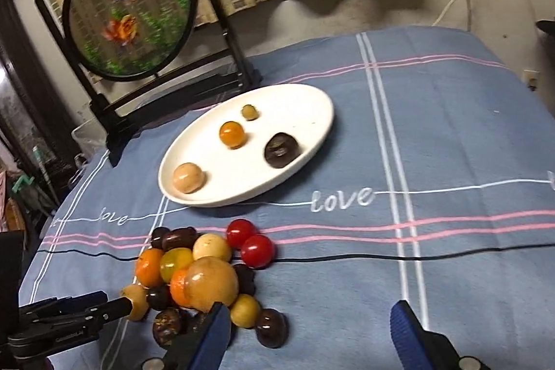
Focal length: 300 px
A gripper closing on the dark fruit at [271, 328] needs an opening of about 2.6cm.
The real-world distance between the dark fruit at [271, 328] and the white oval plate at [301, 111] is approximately 31.2cm.
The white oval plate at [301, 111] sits 40.8cm from the camera.
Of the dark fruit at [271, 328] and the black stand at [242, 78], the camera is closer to the dark fruit.
